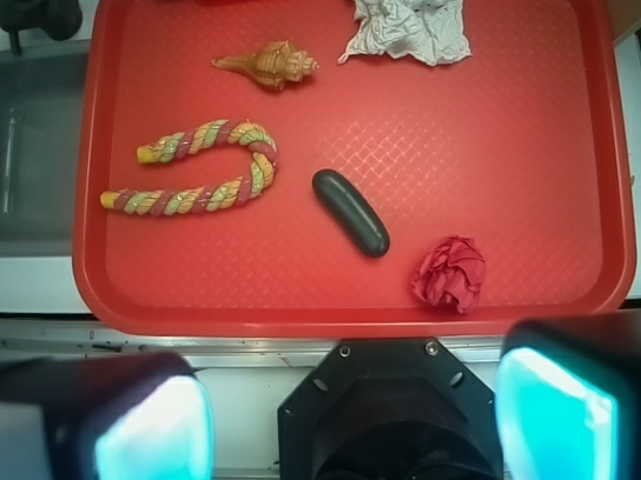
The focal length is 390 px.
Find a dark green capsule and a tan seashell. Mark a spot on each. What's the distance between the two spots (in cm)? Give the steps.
Dark green capsule: at (352, 212), depth ~ 25.8 cm
Tan seashell: at (269, 65), depth ~ 26.7 cm
Gap in the image plane ~ 11.8 cm
Depth gap = 26.7 - 25.8 = 0.9 cm
Straight-line distance = sqrt(gap in the image plane**2 + depth gap**2) = sqrt(11.8**2 + 0.9**2) = 11.8 cm
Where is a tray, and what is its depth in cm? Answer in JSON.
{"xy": [532, 144], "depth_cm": 27.9}
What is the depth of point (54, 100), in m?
0.281
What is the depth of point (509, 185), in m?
0.276
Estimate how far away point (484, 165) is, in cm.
27.7
